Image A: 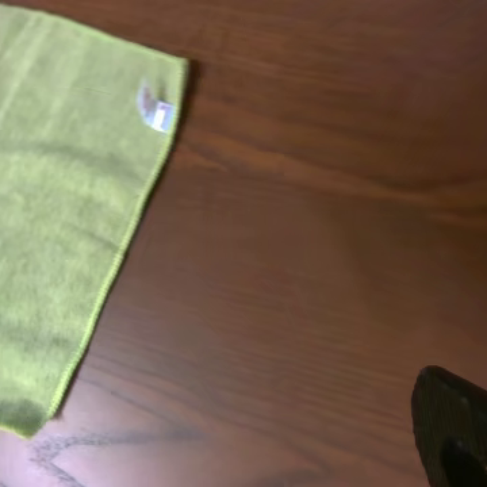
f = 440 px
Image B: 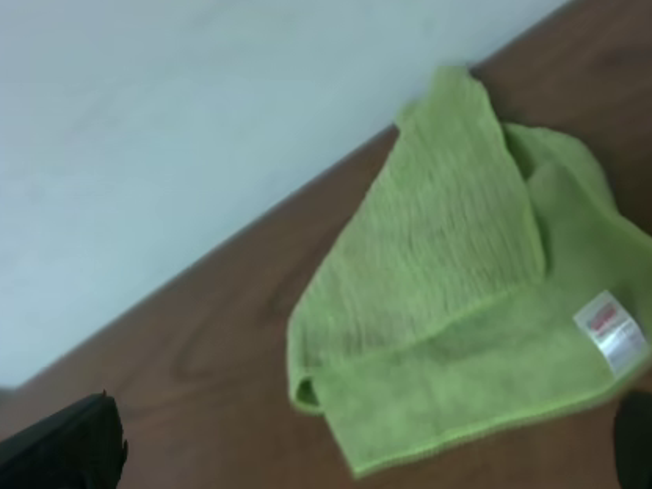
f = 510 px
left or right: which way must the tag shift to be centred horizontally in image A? right
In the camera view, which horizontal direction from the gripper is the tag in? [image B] right
